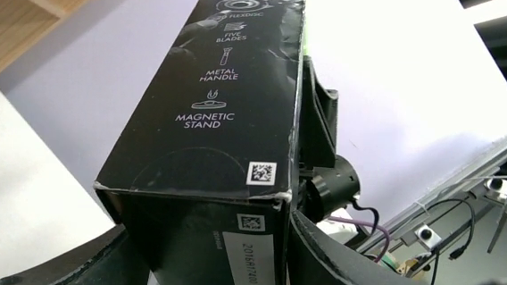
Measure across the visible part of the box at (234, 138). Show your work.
Actual span ≈ 5.6 cm
Opposite edges: (123, 130), (296, 144)
Span in pixels = √((296 - 123)² + (144 - 130)²) = 174 px
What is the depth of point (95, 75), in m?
0.775
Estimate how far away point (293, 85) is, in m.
0.121
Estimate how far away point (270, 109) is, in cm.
11.3
